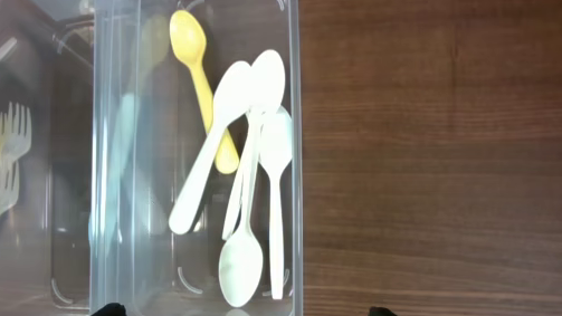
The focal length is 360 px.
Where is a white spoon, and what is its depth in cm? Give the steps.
Position in the image: (232, 95)
Edges: (182, 233), (245, 62)
Apparent span = √((245 − 182)² + (233 − 62)²) = 182 px
Physical span ≈ 15.9 cm
Distance from the camera = focal length × physical span ÷ apparent span = 360 × 15.9 ÷ 182 = 31.5 cm
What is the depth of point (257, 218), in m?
0.31
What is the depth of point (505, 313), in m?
0.27
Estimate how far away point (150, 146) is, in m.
0.35
